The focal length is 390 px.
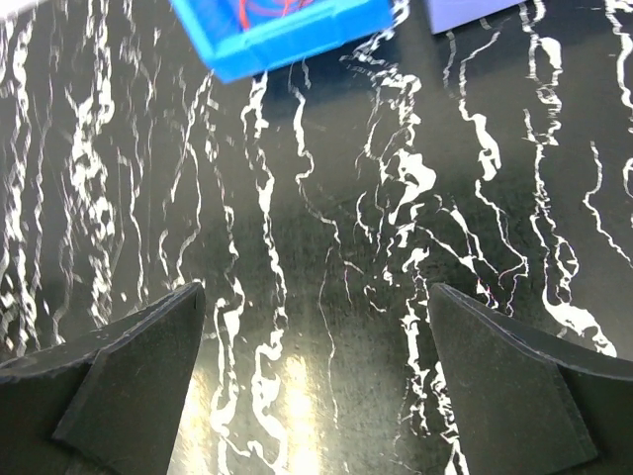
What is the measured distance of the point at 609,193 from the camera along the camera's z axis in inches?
9.74

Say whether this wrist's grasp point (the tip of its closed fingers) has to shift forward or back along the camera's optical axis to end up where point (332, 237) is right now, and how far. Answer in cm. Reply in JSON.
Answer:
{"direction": "forward", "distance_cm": 15.6}

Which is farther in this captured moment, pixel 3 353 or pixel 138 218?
pixel 3 353

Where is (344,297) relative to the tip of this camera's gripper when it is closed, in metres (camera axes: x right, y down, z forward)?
(0.020, 0.023, 0.144)

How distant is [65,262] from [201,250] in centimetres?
16.8

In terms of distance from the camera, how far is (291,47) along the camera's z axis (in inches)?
12.22

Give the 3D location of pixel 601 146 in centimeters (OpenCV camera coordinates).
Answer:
(18.7, -6.3, 25.4)

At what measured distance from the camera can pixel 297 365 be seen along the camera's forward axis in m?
0.29

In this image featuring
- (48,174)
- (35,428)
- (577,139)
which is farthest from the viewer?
(48,174)

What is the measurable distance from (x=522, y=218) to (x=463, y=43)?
14.7 centimetres

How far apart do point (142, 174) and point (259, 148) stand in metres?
0.13

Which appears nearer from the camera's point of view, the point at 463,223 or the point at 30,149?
the point at 463,223

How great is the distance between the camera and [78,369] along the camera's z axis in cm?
7.2

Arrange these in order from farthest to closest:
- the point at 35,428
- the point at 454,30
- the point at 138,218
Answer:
1. the point at 138,218
2. the point at 454,30
3. the point at 35,428

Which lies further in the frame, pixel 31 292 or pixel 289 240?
pixel 31 292

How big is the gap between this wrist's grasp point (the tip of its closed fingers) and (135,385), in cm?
7.3

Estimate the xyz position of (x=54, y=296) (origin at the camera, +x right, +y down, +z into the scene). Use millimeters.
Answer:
(-273, 56, 394)

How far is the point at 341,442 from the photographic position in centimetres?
27.3

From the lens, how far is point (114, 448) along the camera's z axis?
8.3cm

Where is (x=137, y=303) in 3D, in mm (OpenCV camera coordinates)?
(-169, 57, 356)

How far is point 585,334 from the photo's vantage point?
237 mm

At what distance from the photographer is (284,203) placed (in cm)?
32.6

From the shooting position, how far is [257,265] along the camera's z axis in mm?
323

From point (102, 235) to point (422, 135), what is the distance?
0.32m

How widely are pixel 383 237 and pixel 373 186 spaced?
0.138 ft

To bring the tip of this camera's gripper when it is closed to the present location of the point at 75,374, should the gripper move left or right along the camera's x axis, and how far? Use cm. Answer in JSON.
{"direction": "left", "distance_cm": 4.3}

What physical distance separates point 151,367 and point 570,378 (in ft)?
0.31
